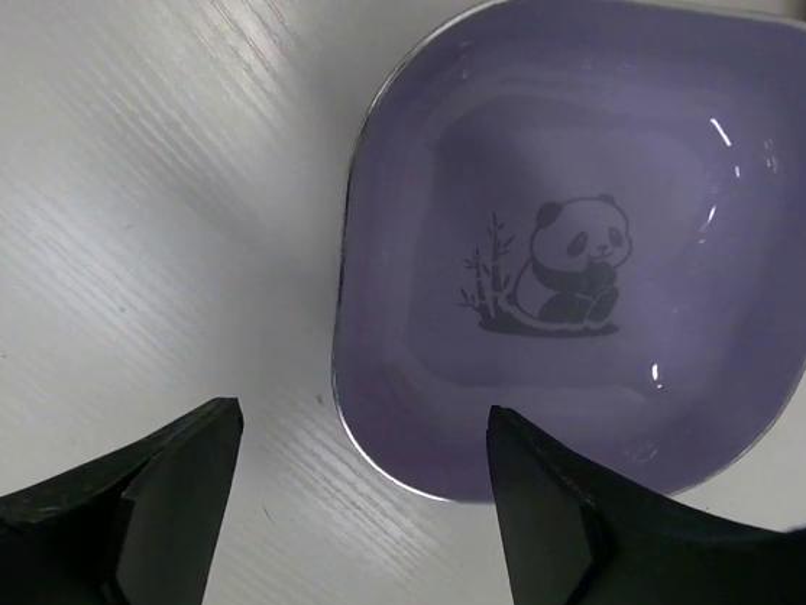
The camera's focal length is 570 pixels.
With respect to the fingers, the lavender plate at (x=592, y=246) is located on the right.
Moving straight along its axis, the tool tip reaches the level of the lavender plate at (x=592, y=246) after 0.065 m.
